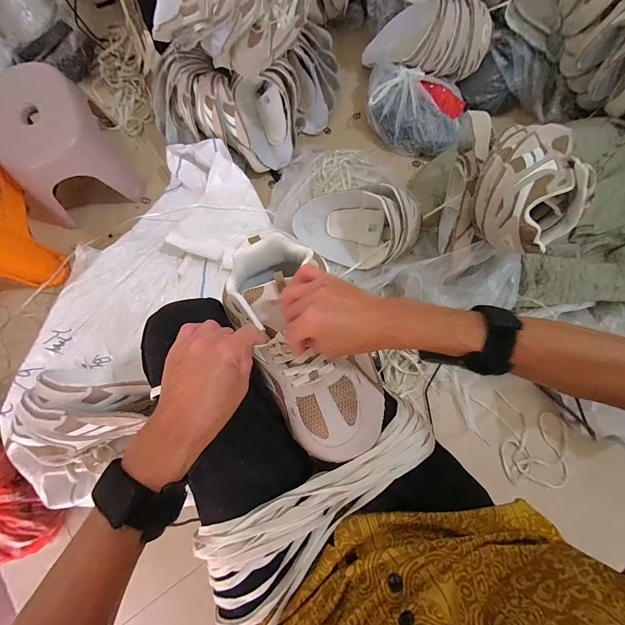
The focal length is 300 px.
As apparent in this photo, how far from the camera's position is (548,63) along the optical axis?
769 millimetres

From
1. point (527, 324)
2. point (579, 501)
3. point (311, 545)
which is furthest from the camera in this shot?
point (579, 501)

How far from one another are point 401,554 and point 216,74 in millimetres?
936

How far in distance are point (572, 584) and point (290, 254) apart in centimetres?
37.4

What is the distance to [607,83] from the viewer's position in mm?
682

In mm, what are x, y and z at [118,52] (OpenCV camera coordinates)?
(-549, -735, 844)

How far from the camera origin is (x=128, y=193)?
29.56 inches

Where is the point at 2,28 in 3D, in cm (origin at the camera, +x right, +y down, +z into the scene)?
(-84.6, -77.5, 81.6)

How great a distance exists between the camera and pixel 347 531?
1.006 feet

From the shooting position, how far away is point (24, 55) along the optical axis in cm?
83.9

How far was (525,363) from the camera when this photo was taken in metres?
0.23

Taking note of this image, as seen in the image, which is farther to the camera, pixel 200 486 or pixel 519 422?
pixel 519 422

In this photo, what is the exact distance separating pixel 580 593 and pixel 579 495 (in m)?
0.60

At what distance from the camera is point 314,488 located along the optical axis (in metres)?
0.31

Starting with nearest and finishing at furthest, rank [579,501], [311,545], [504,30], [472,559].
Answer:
1. [472,559]
2. [311,545]
3. [579,501]
4. [504,30]

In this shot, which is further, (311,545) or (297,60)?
(297,60)

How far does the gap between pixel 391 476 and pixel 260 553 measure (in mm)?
149

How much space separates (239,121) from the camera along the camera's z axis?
2.369ft

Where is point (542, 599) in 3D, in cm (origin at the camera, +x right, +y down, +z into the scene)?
(15.9, 19.8, 20.6)

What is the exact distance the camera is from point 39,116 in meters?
0.64

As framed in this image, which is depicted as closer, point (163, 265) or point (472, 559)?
point (472, 559)

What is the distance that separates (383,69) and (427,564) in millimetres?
991

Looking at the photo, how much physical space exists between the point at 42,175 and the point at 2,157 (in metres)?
0.07
